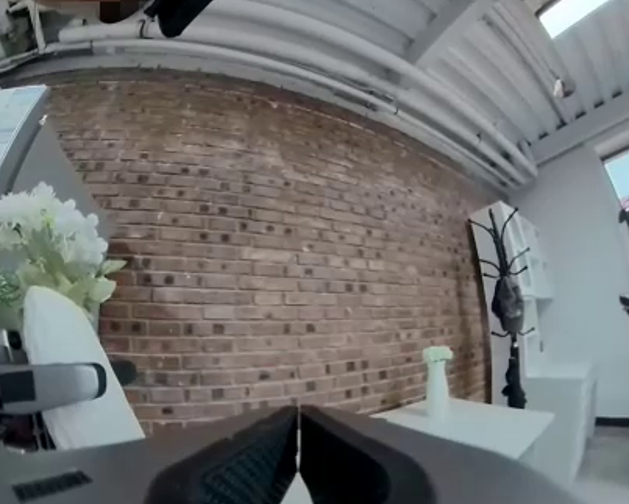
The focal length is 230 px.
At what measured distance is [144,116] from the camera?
0.90 metres

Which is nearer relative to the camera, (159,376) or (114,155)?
(159,376)

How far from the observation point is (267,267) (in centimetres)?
92.3

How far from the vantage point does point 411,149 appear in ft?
5.49

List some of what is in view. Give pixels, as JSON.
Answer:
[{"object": "held flowers", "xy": [33, 242]}]

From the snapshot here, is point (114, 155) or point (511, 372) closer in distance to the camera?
point (114, 155)

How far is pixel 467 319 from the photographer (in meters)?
1.38

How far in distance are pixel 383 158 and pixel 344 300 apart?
98.9 centimetres

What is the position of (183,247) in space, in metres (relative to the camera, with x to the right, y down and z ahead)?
(-0.490, -0.027, 0.808)

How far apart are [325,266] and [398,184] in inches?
31.76

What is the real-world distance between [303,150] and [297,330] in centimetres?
90.1

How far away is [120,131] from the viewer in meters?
0.83

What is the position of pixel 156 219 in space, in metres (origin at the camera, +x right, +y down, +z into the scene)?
(-0.600, -0.140, 0.795)

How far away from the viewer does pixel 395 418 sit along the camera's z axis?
82.3 centimetres

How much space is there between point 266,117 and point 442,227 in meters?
1.30

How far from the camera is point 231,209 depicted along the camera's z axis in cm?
93.7

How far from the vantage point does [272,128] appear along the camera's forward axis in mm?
1169

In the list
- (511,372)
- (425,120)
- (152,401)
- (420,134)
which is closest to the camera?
(152,401)
